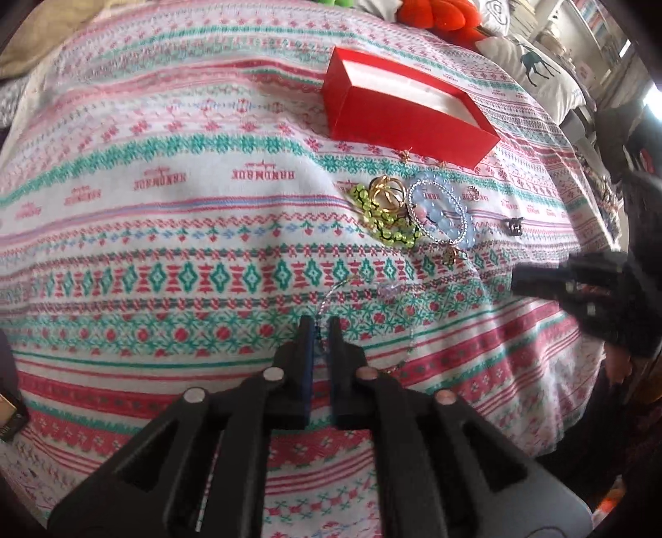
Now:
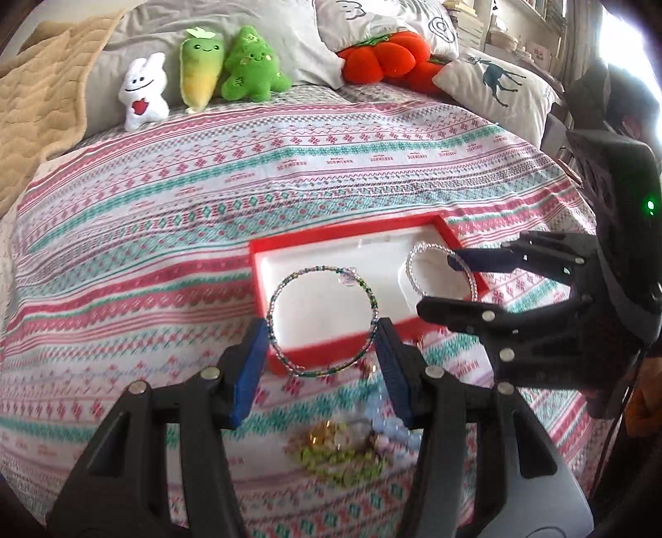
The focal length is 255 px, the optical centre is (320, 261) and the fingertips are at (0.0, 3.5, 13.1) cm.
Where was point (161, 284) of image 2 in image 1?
[239, 68]
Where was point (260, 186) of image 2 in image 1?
[328, 44]
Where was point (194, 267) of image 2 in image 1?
[272, 63]
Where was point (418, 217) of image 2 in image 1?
[452, 87]
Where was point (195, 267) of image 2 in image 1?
[272, 63]
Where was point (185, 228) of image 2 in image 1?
[265, 46]
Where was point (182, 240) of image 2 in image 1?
[262, 50]
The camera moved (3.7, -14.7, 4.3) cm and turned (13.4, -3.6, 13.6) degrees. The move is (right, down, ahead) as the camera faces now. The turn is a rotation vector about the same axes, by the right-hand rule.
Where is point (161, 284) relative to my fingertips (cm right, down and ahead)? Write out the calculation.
In image 1: (239, 68)
Lens distortion: too large to triangulate
Depth by eye: about 20.6 cm
Right of the camera: about -14.9 cm
Down from the camera: about 2.2 cm
From the fingertips = (right, down, depth) - fingertips = (-14.9, 2.2, 20.6) - (0.0, 3.5, 13.1) = (-14.9, -1.3, 7.5) cm
Between the fingers? no
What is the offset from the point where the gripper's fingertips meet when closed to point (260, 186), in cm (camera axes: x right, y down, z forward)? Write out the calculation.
In image 1: (328, 44)
Lens distortion: too large to triangulate
Depth by eye: about 29.4 cm
Right of the camera: about -7.2 cm
Down from the camera: about -9.0 cm
From the fingertips = (right, down, depth) - fingertips = (-7.2, -9.0, 29.4) - (0.0, 3.5, 13.1) = (-7.2, -12.5, 16.3) cm
Between the fingers? no
